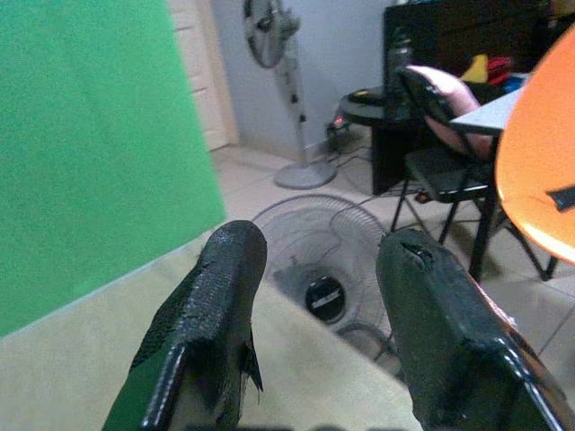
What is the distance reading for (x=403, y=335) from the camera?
83mm

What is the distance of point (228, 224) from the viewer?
0.306 feet

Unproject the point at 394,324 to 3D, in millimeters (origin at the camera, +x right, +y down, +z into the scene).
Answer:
(25, 26, 89)

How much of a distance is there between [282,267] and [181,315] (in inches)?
32.62

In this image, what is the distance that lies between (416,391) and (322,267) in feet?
2.724

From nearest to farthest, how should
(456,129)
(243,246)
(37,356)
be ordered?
(243,246) < (37,356) < (456,129)

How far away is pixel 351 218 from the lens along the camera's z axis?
0.880 meters

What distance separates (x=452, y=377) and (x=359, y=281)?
0.841 metres

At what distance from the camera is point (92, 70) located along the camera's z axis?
0.332 metres

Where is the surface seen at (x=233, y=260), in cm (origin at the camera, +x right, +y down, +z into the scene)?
(-1.2, 0.9, 7.5)

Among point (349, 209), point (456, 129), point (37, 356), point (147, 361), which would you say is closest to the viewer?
point (147, 361)

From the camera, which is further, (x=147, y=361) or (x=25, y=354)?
(x=25, y=354)

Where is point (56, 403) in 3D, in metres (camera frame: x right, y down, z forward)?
(-0.186, 0.149, 0.290)

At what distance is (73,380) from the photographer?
0.307 m

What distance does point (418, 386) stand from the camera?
7.4 centimetres

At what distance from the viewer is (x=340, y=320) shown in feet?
2.858

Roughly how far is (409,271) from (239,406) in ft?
0.148

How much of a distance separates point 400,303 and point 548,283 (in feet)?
4.401

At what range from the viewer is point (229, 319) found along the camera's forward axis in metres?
0.063

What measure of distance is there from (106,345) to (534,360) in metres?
0.358

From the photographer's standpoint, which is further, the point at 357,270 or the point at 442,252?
the point at 357,270

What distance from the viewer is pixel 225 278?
0.228 ft
